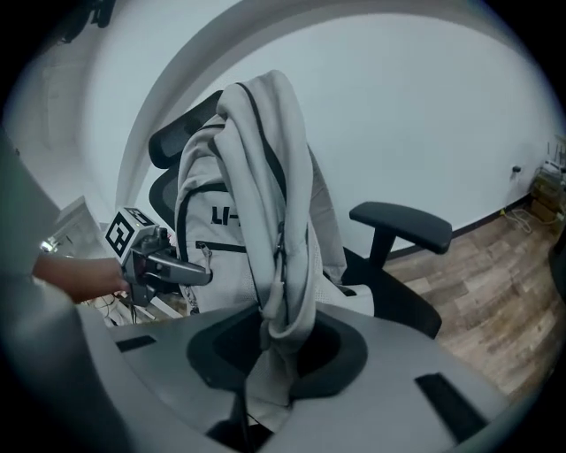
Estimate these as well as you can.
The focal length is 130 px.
Question: Guess how far the armrest at <403, 222> is from the lens.
Answer: 26.7 centimeters

Question: Guess how far pixel <374, 248> is from the lens.
Answer: 35.4 centimeters

Question: Guess how far pixel <346, 324> is from the lens.
Answer: 5.9 centimeters

Question: Guess how far pixel <169, 149> is from the lens.
Answer: 35.1 centimeters

